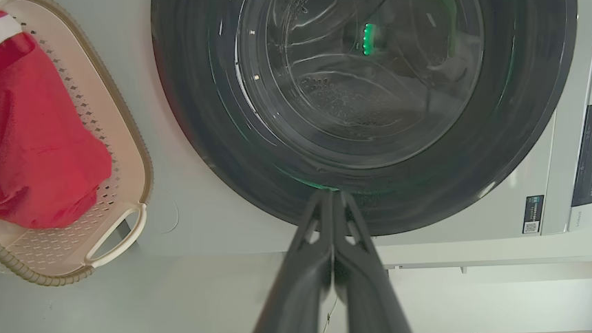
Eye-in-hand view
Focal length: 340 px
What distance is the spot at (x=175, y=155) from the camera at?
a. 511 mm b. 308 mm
a.
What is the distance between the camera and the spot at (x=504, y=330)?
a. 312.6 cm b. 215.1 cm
a.
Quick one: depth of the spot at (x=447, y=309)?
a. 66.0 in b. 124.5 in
b.
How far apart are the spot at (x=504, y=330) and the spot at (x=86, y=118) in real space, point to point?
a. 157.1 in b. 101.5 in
a.
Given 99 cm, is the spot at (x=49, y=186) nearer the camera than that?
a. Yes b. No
a.
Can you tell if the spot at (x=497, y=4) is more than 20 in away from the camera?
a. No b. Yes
a.
